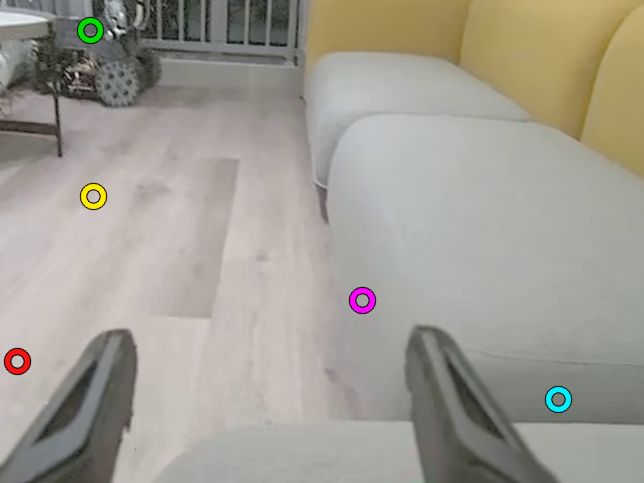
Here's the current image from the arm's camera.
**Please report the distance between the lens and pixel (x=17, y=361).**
1.21 metres.

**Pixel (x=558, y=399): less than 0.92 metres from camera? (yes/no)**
Yes.

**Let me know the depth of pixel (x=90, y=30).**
3.20 metres.

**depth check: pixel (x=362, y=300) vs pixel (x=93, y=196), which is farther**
Pixel (x=93, y=196).

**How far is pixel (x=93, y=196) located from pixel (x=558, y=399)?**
1.64 metres.

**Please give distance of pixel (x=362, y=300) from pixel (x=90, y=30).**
2.67 metres.

